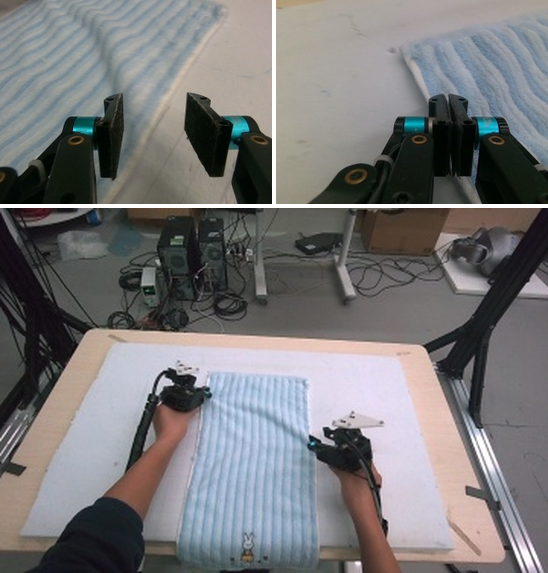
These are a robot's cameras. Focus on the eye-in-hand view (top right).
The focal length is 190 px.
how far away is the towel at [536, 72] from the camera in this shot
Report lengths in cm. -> 12.7 centimetres or so.
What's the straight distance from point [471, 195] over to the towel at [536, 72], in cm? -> 10.3 centimetres
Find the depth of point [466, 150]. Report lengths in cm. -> Estimated at 7.4 centimetres.
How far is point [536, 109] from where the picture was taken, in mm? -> Depth: 102 millimetres.
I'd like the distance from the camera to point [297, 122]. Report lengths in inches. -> Looks like 4.7 inches.
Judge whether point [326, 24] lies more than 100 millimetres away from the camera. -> yes
